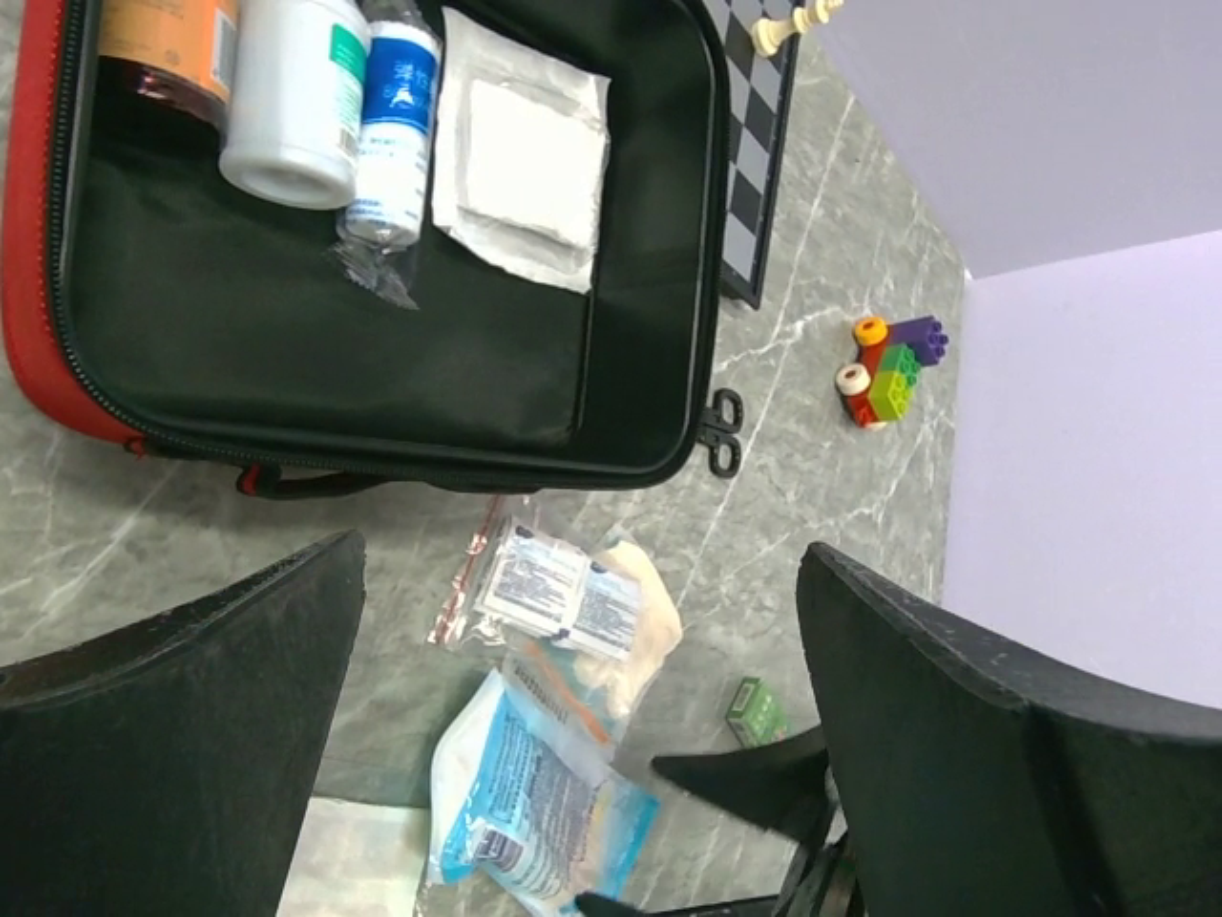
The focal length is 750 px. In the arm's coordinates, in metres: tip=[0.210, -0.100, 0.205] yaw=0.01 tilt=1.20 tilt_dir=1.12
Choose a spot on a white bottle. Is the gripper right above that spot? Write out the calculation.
White bottle: at (384, 214)
Going straight down, the gripper lands at: (205, 543)
Gap right in the image: about 0.039 m
Gap up in the image: about 0.128 m
Image right, in the arm's axes = (cos(yaw), sin(yaw)) = (cos(0.01), sin(0.01)) = (1.000, 0.010)
Image up, in the arm's axes = (-sin(yaw), cos(yaw)) = (-0.010, 1.000)
Move = gap right * image right + gap up * image up = 0.039 * (1.000, 0.010) + 0.128 * (-0.010, 1.000) = (0.038, 0.128) m
Goal = tip + move = (0.210, -0.100) + (0.038, 0.128) = (0.248, 0.028) m
Length of the move = sqrt(0.038^2 + 0.128^2) = 0.134 m
Lined up (within 0.02 m)? 0.134 >= 0.02, so no
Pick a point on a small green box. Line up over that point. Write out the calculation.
Small green box: at (757, 717)
Going straight down, the gripper lands at: (205, 543)
Gap right in the image: about 0.357 m
Gap up in the image: about -0.116 m
Image right, in the arm's axes = (cos(yaw), sin(yaw)) = (cos(0.01), sin(0.01)) = (1.000, 0.010)
Image up, in the arm's axes = (-sin(yaw), cos(yaw)) = (-0.010, 1.000)
Move = gap right * image right + gap up * image up = 0.357 * (1.000, 0.010) + (-0.116) * (-0.010, 1.000) = (0.358, -0.112) m
Goal = tip + move = (0.210, -0.100) + (0.358, -0.112) = (0.568, -0.212) m
Length of the move = sqrt(0.358^2 + (-0.112)^2) = 0.375 m
Lined up already (within 0.02 m)? 0.375 >= 0.02, so no
